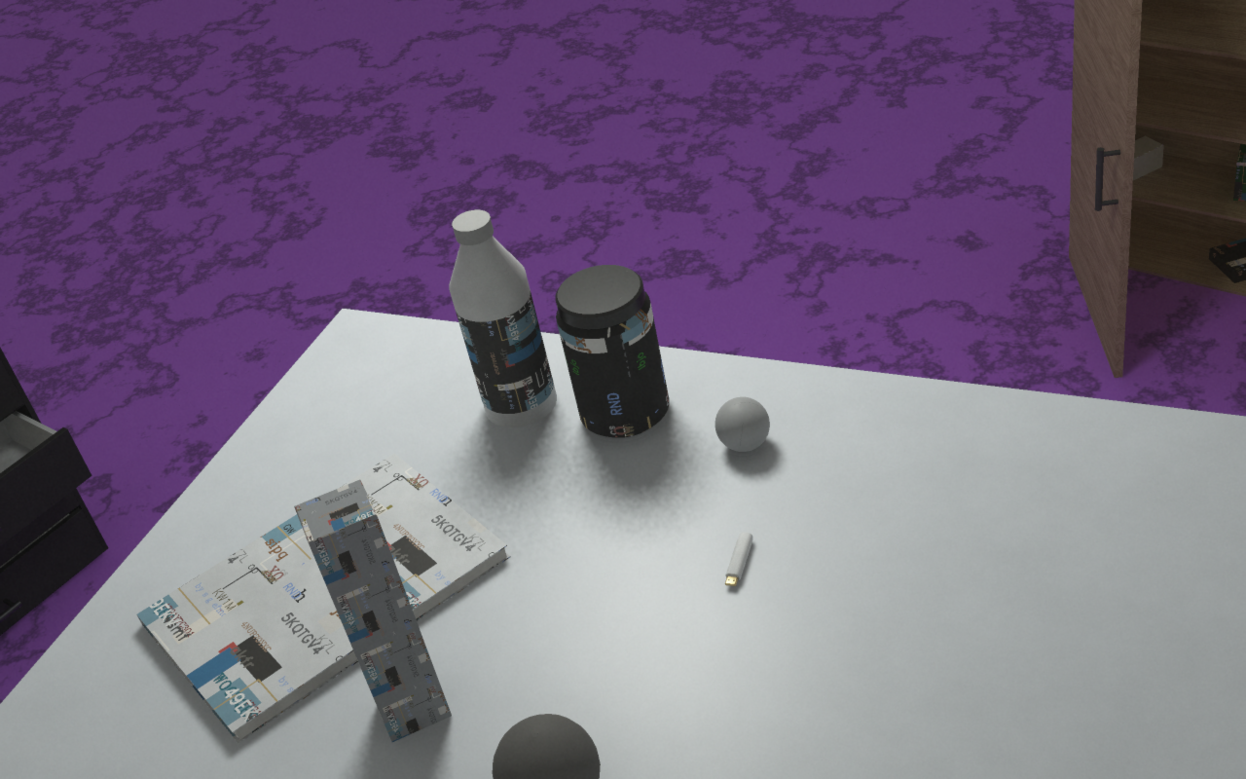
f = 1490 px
Q1. Which is at a greater distance from the camera, the box @ (374, 608) or the surface at (1122, 2)?
A1. The surface at (1122, 2).

Q2. Does the gap between the lens and the plug @ (739, 559) exceed 200 centimetres?
A2. Nope.

Q3. distance from the box @ (374, 608) to the bottle @ (499, 326)? Answer in centimetres.
A3. 31 centimetres.

Q4. What depth does the camera see the bottle @ (499, 326) at? Answer in centimetres.
A4. 117 centimetres.

Q5. For this image, determine the depth of the surface at (532, 396). Answer in centimetres.
A5. 122 centimetres.

Q6. depth from camera for the jar @ (611, 351)
Answer in centimetres.
A6. 114 centimetres.

Q7. The surface at (1239, 91) is how far from the camera? Answer in centimetres.
A7. 261 centimetres.

Q8. Which is the more distant of the surface at (79, 469) and the surface at (536, 271)?
A8. The surface at (536, 271).

